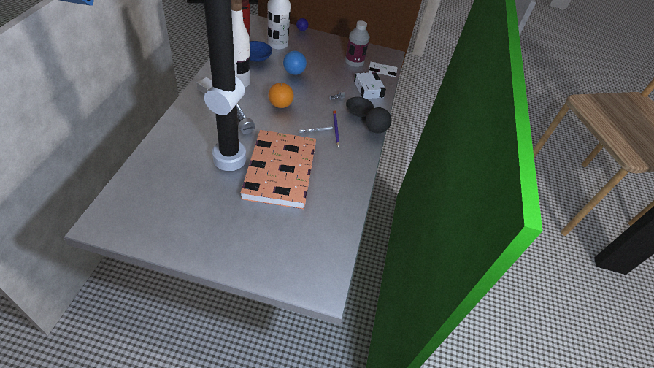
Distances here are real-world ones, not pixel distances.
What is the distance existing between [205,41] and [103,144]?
1371mm

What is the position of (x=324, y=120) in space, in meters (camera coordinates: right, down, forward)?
(-0.007, -0.169, 1.116)

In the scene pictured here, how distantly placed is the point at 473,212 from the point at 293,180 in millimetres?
412

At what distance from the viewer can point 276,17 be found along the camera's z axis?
1.228m

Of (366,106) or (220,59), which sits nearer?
(220,59)

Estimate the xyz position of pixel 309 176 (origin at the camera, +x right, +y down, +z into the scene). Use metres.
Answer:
(-0.040, -0.017, 0.951)

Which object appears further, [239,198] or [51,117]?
[51,117]

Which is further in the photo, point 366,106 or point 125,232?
point 366,106

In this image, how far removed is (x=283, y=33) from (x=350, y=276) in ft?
2.615

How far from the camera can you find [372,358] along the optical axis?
4.316 feet

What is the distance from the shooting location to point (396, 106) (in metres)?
2.357

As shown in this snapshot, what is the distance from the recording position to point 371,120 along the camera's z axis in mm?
1064

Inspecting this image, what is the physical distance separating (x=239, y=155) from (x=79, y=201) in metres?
0.712

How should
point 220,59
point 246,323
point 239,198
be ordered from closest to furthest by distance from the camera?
1. point 220,59
2. point 239,198
3. point 246,323

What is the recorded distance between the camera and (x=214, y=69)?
0.773 metres

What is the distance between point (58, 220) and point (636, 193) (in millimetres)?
2522

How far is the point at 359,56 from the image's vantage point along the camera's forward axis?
1.270 meters

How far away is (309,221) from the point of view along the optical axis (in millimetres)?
897

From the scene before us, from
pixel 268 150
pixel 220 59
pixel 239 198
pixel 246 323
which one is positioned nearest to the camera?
pixel 220 59

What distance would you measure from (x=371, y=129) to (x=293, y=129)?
0.200 m

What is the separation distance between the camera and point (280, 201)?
2.980ft

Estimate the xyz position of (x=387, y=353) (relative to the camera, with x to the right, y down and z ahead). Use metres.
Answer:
(0.156, 0.434, 1.077)

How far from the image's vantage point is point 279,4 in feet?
3.952
